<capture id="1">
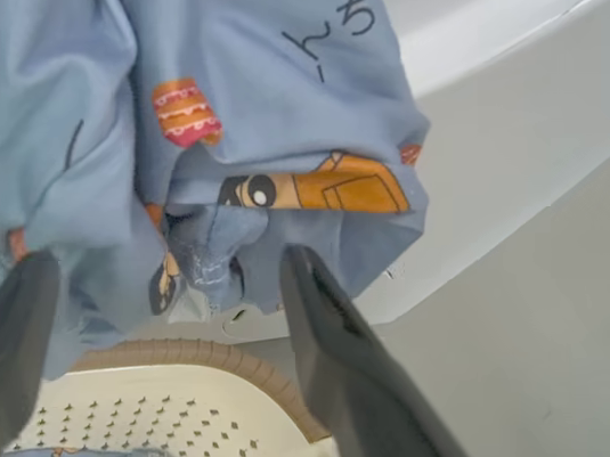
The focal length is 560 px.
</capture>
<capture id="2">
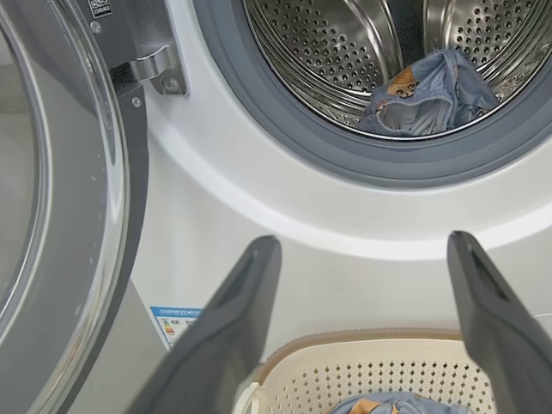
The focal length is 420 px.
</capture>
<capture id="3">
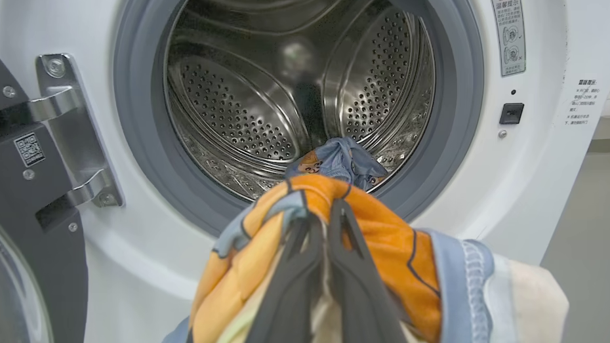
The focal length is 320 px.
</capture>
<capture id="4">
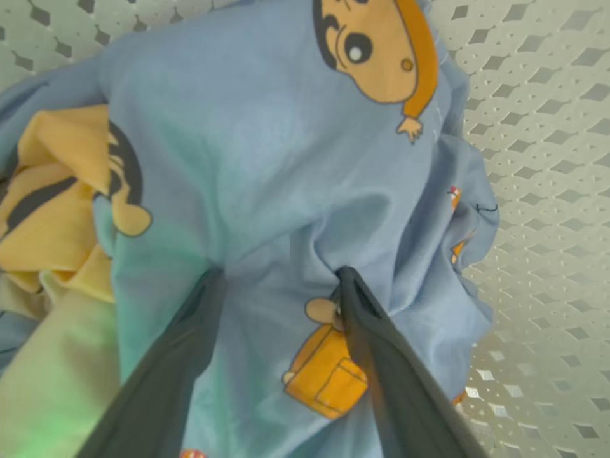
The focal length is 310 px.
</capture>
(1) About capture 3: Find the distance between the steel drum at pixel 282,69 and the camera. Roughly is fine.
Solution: 610 millimeters
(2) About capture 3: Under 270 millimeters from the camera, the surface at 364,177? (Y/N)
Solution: N
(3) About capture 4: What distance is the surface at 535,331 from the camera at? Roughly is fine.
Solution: 151 millimeters
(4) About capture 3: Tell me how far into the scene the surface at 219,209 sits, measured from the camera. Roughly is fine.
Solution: 358 millimeters
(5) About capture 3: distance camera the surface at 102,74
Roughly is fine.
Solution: 267 millimeters
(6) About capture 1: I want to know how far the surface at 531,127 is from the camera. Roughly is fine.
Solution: 264 millimeters
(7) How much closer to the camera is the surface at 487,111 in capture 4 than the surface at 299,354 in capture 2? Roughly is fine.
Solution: 320 millimeters
